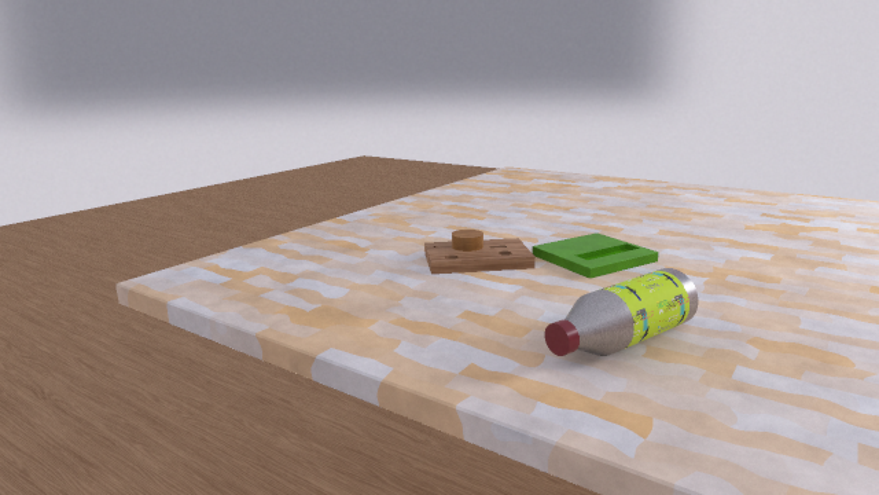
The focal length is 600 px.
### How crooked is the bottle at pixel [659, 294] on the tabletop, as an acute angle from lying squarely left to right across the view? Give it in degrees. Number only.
35

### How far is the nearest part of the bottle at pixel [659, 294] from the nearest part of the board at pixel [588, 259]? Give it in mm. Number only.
117

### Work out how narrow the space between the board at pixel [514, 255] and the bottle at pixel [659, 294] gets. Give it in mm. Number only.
181

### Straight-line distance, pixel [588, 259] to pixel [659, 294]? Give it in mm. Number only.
249

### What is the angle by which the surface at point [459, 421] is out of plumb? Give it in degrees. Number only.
0

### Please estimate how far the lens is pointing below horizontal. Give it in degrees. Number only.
17

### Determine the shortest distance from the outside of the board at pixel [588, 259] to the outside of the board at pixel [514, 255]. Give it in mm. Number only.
12

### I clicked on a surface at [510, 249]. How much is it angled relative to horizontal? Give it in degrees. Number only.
2

